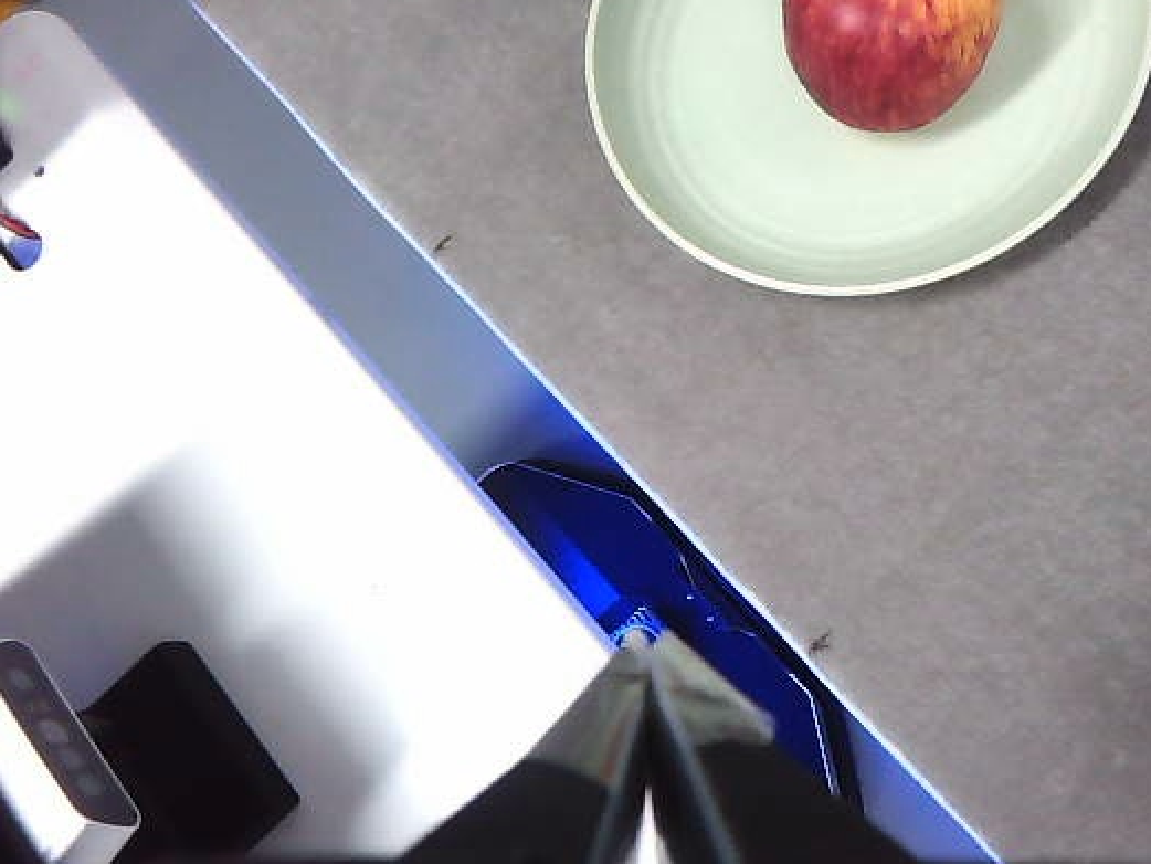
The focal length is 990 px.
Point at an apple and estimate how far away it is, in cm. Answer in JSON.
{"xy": [891, 25], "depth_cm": 30.8}
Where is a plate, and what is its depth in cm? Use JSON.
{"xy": [789, 199], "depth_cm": 38.2}
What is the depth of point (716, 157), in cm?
39.1
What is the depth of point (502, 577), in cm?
38.7
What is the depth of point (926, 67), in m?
0.317
